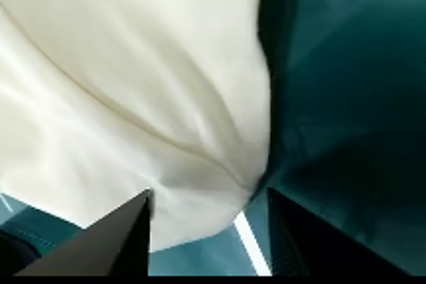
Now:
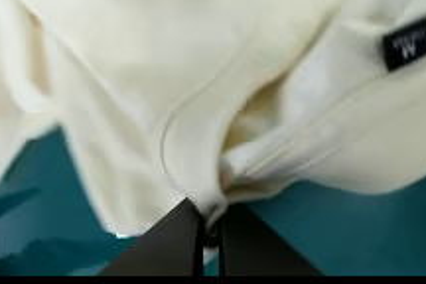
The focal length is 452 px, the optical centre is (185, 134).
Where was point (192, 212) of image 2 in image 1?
on the gripper
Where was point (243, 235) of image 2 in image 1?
on the gripper
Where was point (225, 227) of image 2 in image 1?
on the gripper
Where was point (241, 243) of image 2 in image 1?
on the gripper
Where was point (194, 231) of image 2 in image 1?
on the gripper
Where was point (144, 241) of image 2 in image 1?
on the gripper
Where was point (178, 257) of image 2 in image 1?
on the gripper
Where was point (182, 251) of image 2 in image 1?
on the gripper
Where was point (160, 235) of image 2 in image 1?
on the gripper
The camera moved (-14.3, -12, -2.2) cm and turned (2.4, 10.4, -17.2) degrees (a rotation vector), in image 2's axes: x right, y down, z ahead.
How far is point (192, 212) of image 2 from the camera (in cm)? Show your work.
In image 1: it moves with the camera, so can't triangulate
Depth ≈ 14.1 cm
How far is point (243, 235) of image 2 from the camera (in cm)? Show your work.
In image 1: it moves with the camera, so can't triangulate
Depth ≈ 12.5 cm
